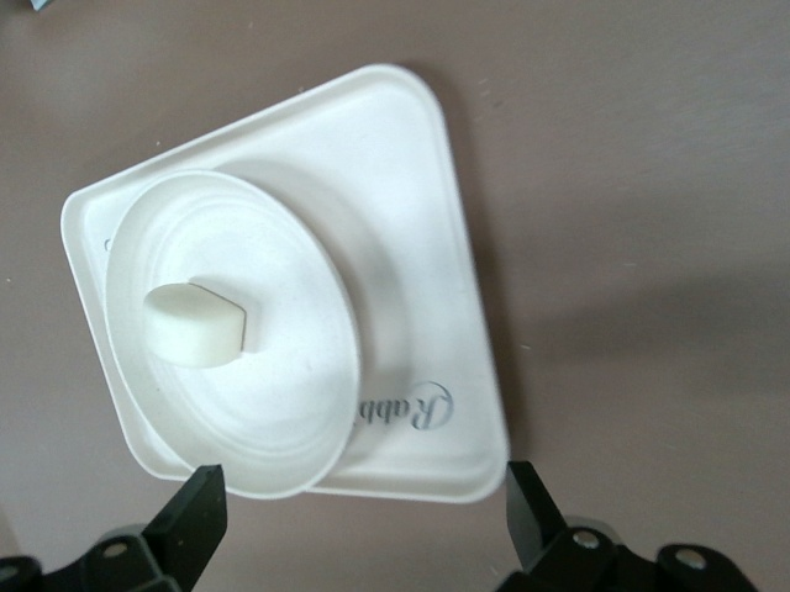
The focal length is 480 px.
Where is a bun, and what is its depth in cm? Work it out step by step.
Position in the image: (195, 324)
Endpoints: (145, 325), (245, 325)
Span in pixels = 245 - 145 = 100 px
True span ≈ 5.7 cm
Depth = focal length · true span / span in pixels = 480 · 5.7 / 100 = 27.4 cm
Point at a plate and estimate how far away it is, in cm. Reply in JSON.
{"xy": [233, 382], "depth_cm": 32.2}
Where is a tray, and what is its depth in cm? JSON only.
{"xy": [419, 221], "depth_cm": 23.9}
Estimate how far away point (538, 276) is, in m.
0.224
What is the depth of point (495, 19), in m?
0.207
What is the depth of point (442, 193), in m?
0.230
